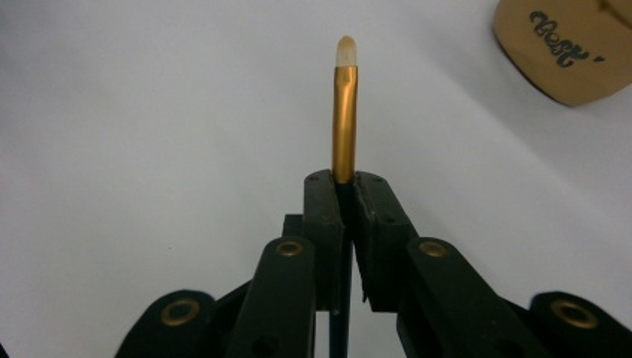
Relative to the camera, the slim brush at (343, 112) sits at a depth of 8 cm.
As the crow flies, the holder at (573, 45) to the slim brush at (343, 112) is 14 cm.
The actual distance between point (392, 151) and point (15, 334) is close to 21 cm.
The camera is separated from the holder at (573, 45) by 15 cm.
The distance between the camera and point (105, 214) comes out to 17 cm.
The estimated depth of point (15, 334) from the camera is 16 cm.
